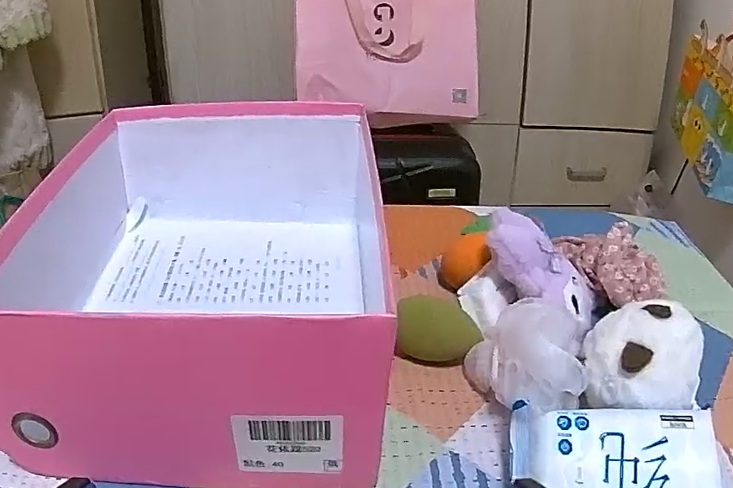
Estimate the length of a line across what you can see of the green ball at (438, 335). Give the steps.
Actual span: about 4.0 cm
Edge pixels: (438, 364), (440, 298)
Span in the image = sqrt((440 - 438)^2 + (364 - 298)^2) = 66 px
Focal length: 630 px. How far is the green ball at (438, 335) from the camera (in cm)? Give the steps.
Depth = focal length * actual span / span in the image = 630 * 4.0 / 66 = 38.2 cm
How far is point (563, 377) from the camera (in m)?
0.31
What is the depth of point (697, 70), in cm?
86.7
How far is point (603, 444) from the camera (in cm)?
28.5
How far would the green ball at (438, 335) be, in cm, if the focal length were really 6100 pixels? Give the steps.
Depth = focal length * actual span / span in the image = 6100 * 4.0 / 66 = 369.7 cm
